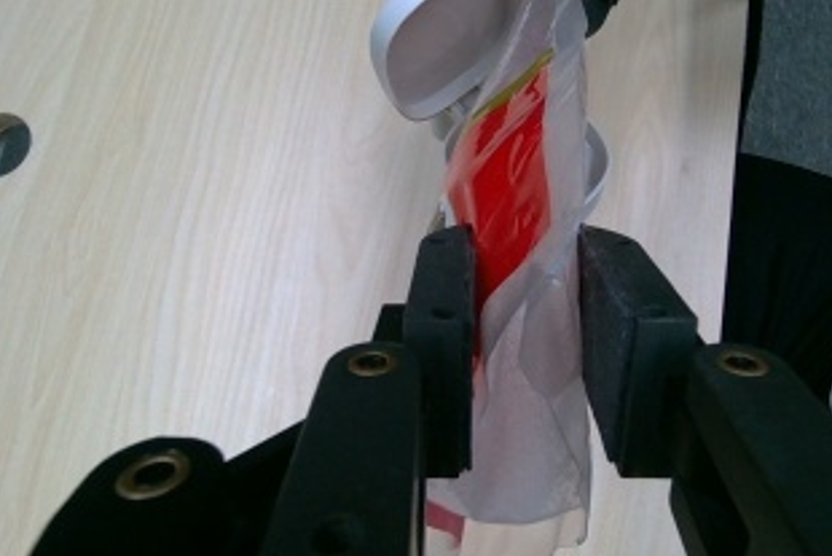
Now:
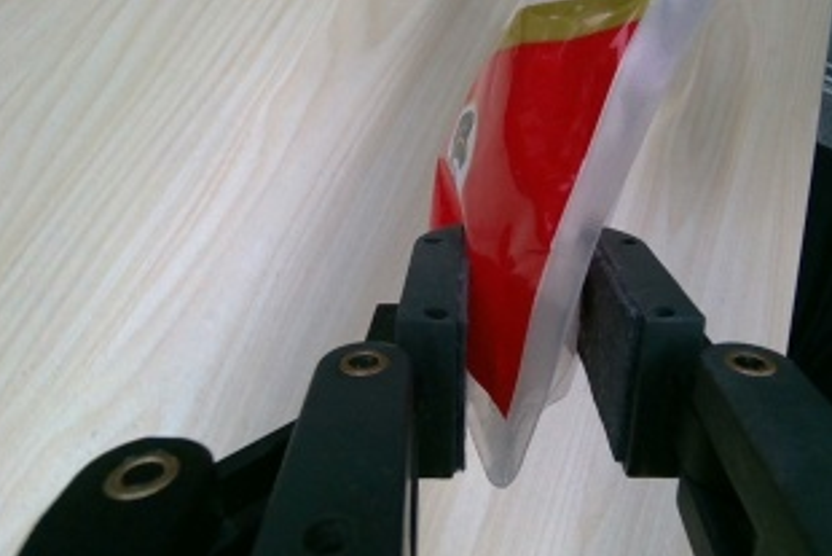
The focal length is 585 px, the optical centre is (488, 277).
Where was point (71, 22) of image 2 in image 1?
[134, 317]
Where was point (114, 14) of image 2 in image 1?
[160, 300]
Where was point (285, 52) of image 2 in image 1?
[289, 296]
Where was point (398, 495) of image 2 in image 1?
on the gripper
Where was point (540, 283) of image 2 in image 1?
moved
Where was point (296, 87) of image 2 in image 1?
[305, 326]
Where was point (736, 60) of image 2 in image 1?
[652, 184]
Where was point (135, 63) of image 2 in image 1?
[189, 339]
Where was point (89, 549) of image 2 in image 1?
on the gripper
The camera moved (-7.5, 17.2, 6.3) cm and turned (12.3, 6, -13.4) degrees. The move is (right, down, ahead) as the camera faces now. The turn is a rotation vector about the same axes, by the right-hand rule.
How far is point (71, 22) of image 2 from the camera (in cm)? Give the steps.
Match in image 1: (134, 317)
Lens distortion: small
Corrected for the turn = (134, 317) rotated by (-12.3, -6, 13.4) degrees = (20, 353)
Shift in y = 353 − 22 = 331 px
Pixels from centre = 353 − 277 = 76 px
Depth = (focal length × move down − pixels from centre × move ahead) / shift = (585 × 17.2 − 76 × 6.3) / 331 = (10062 − 478.8) / 331 = 9583.2 / 331 = 29.0 cm
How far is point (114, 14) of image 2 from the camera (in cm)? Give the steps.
Match in image 1: (160, 300)
Lens distortion: small
Corrected for the turn = (160, 300) rotated by (-12.3, -6, 13.4) degrees = (56, 341)
Shift in y = 341 − 14 = 327 px
Pixels from centre = 341 − 277 = 64 px
Depth = (focal length × move down − pixels from centre × move ahead) / shift = (585 × 17.2 − 64 × 6.3) / 327 = (10062 − 403.2) / 327 = 9658.8 / 327 = 29.5 cm
